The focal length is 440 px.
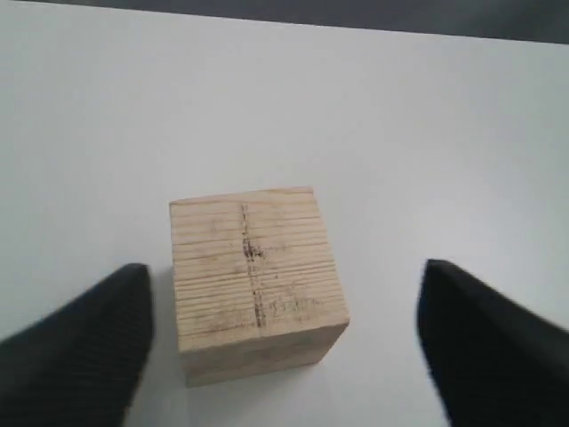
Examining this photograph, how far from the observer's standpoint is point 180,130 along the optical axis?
1.223ft

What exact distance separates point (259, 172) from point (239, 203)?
11.9 cm

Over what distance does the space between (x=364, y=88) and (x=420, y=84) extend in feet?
0.200

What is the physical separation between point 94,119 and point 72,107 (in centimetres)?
2.5

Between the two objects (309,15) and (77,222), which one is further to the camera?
(309,15)

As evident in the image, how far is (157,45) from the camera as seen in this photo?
0.434 m

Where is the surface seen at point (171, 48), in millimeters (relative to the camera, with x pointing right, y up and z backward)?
(-110, 143, -434)

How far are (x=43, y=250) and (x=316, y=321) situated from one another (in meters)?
0.199

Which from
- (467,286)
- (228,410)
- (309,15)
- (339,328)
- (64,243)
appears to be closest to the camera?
(467,286)

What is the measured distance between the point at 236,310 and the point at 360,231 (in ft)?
0.505

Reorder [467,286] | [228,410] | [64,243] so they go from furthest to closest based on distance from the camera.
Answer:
[64,243], [228,410], [467,286]

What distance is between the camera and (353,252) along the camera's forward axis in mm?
324

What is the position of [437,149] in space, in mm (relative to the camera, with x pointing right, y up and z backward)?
(140, 41, -398)

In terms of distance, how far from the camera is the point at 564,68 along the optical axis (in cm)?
49.8

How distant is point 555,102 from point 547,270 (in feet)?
0.697

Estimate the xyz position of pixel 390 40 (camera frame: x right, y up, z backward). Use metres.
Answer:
(0.120, 0.171, -0.490)

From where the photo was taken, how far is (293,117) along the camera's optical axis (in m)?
0.399

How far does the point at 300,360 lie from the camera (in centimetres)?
25.9

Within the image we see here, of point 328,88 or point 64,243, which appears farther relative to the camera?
point 328,88

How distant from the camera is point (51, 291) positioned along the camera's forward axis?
0.923 feet

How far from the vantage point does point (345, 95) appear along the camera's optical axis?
427 mm

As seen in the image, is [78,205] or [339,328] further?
[78,205]

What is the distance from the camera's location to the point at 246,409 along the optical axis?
256 millimetres
